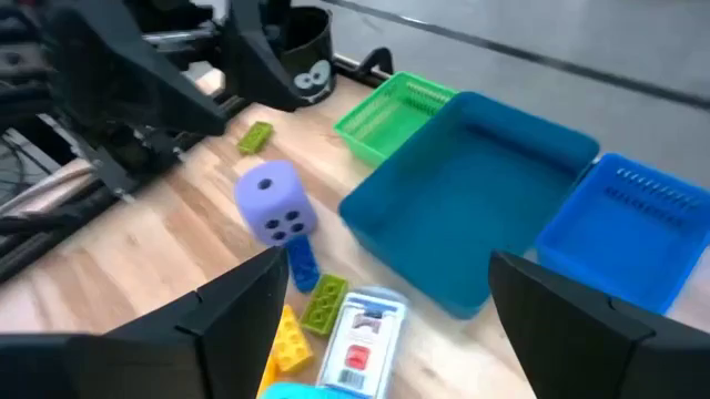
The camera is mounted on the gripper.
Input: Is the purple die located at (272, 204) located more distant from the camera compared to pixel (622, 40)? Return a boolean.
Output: false
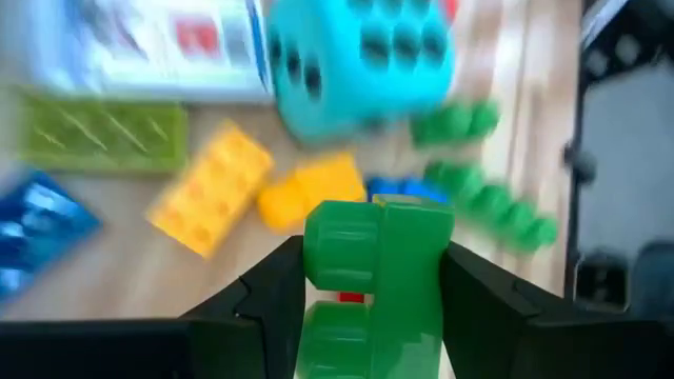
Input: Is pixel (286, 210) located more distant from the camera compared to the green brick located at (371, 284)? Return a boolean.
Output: true
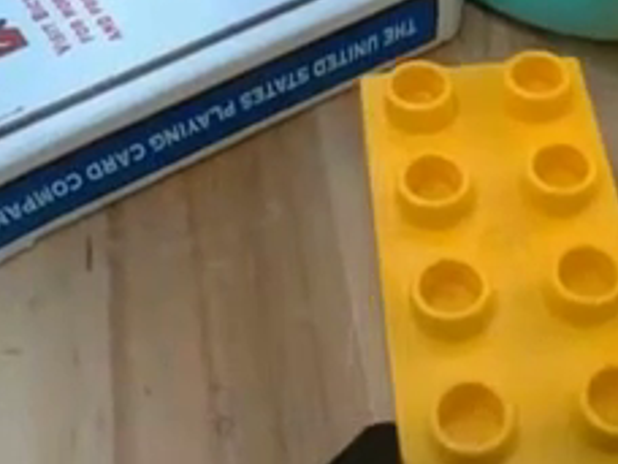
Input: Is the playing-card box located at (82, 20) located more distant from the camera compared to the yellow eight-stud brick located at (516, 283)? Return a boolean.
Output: true
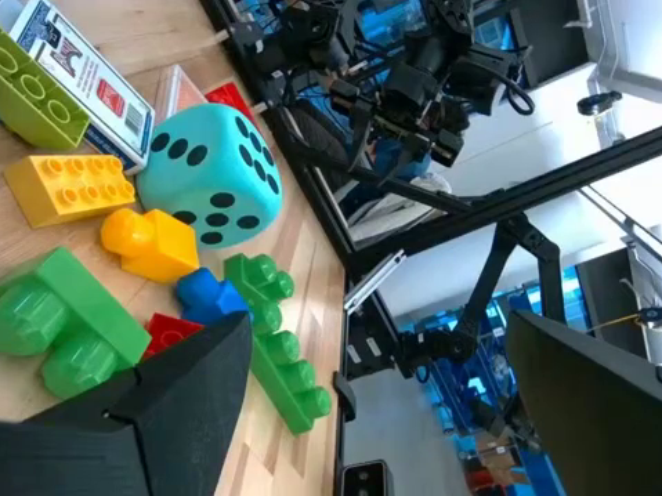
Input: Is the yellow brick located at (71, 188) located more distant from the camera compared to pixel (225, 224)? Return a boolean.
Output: false
